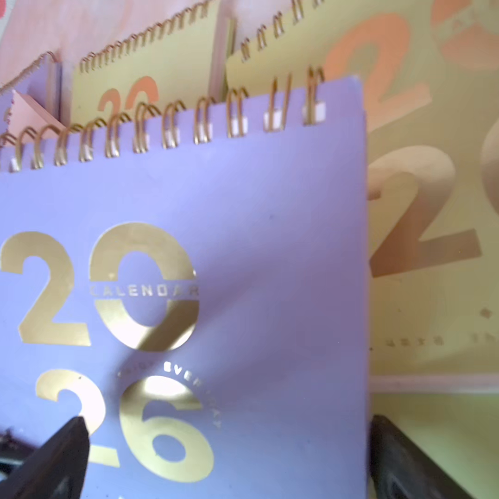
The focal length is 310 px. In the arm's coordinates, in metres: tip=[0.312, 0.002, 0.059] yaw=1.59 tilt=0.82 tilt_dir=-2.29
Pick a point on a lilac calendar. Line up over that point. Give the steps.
Lilac calendar: pixel (149, 282)
Where the gripper would land: (225, 435)
Gap right in the picture ≈ -0.011 m
Gap up in the picture ≈ 0.044 m
Picture right, in the arm's axes = (cos(yaw), sin(yaw)) = (cos(1.59), sin(1.59)) = (-0.019, 1.000)
Picture up, in the arm's axes = (-sin(yaw), cos(yaw)) = (-1.000, -0.019)
Move = gap right × picture right + gap up × picture up = -0.011 × (-0.019, 1.000) + 0.044 × (-1.000, -0.019) = (-0.044, -0.012) m
Target = tip + move = (0.312, 0.002) + (-0.044, -0.012) = (0.268, -0.010) m
Distance to move = √((-0.044)² + (-0.012)²) = 0.046 m
Lined up to begin with (within 0.02 m)? 0.046 ≥ 0.02, so no
